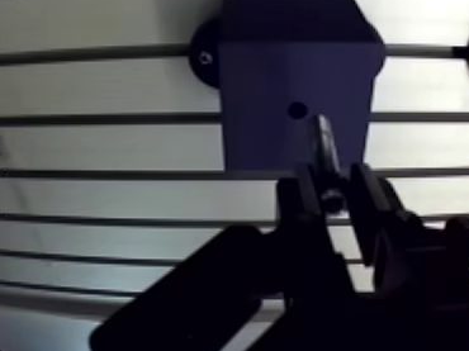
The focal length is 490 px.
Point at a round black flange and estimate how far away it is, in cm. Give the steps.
Location: (203, 51)
Endpoints: (203, 81), (204, 23)
Size in the image = √((204 − 203)² + (81 − 23)²) = 58 px
Physical size ≈ 3.5 cm
Distance = focal length × physical size / size in the image = 490 × 3.5 / 58 = 29.6 cm
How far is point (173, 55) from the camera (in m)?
0.299
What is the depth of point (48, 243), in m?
0.404
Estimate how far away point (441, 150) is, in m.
0.337
